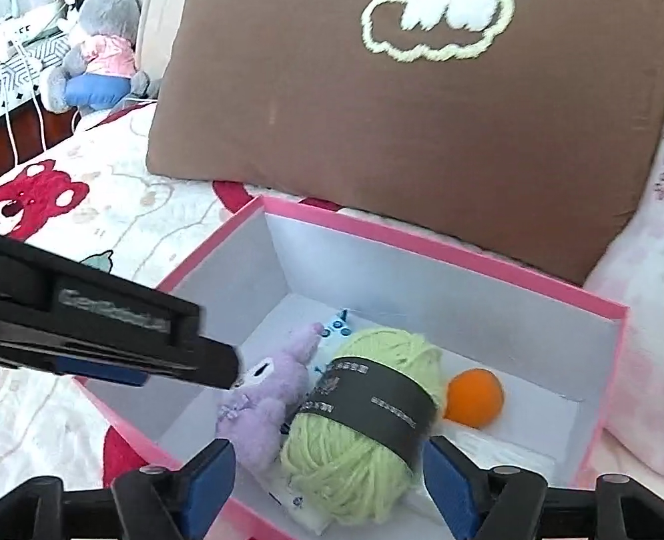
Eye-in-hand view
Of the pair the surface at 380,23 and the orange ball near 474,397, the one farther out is the surface at 380,23.
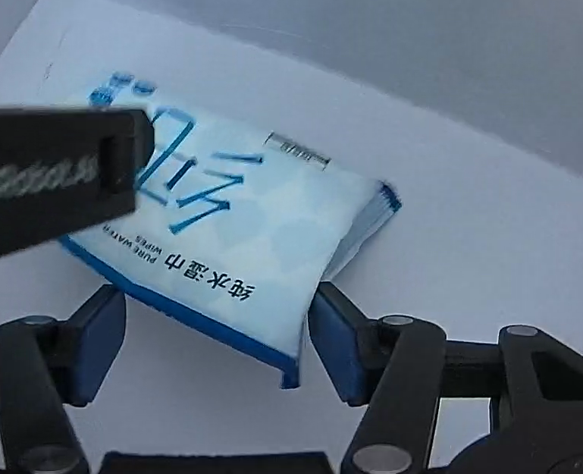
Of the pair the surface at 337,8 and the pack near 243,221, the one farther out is the surface at 337,8.
